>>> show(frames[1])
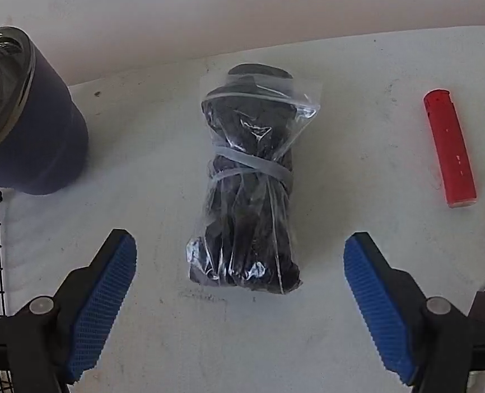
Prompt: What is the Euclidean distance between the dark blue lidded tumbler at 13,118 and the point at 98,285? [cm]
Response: 8.6 centimeters

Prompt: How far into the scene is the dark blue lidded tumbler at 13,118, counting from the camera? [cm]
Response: 11.8 centimeters

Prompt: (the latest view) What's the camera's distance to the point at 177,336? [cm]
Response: 17.3 centimeters

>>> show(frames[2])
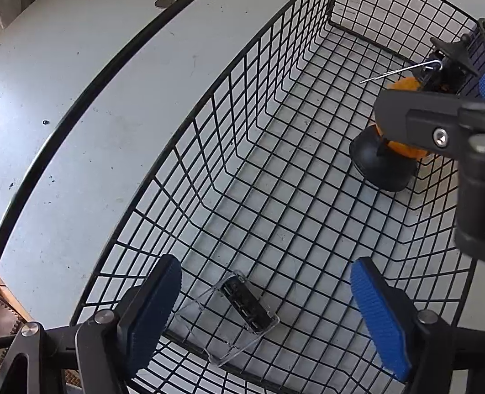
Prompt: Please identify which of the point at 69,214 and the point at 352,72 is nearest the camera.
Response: The point at 69,214

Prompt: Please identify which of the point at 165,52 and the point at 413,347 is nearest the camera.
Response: The point at 413,347

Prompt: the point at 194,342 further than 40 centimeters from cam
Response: No

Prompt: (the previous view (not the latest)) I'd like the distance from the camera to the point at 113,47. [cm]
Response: 32.0 centimeters

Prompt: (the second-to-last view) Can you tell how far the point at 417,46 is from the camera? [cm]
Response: 21.1 centimeters

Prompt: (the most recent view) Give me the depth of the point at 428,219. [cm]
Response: 18.0 centimeters

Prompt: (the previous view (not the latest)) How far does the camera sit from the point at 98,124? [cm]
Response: 20.7 centimeters

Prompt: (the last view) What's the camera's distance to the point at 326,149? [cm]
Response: 21.8 centimeters

